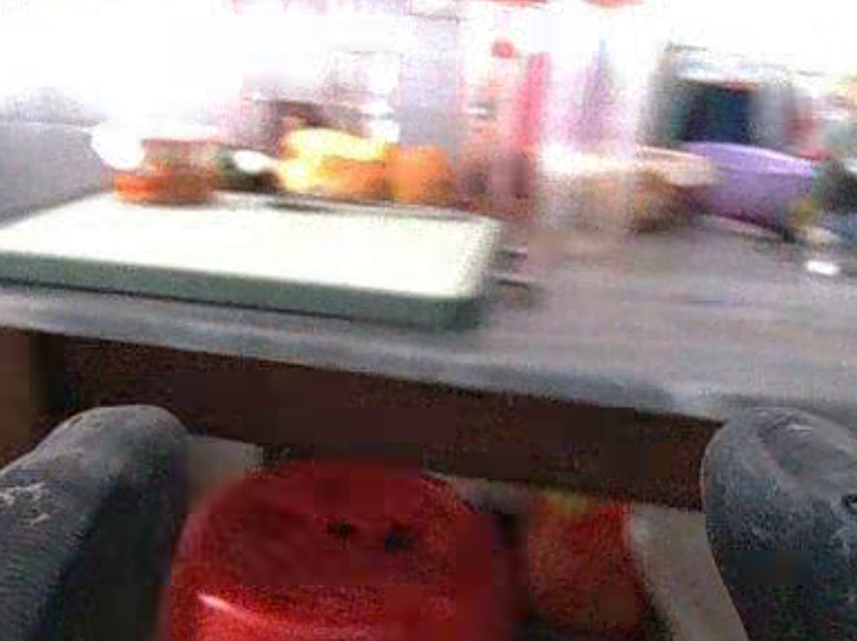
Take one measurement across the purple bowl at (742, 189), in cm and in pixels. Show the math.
Physical size ≈ 7.4 cm
Edges: (737, 216), (752, 146)
Size in the image = √((752 - 737)² + (216 - 146)²) = 72 px
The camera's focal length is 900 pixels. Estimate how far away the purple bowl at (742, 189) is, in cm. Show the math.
Depth = focal length × physical size / size in the image = 900 × 7.4 / 72 = 92.5 cm
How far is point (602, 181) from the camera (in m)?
0.796
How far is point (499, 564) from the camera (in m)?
0.838
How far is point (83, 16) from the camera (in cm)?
103.7
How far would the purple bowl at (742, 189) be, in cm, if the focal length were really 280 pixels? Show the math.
Depth = focal length × physical size / size in the image = 280 × 7.4 / 72 = 28.8 cm
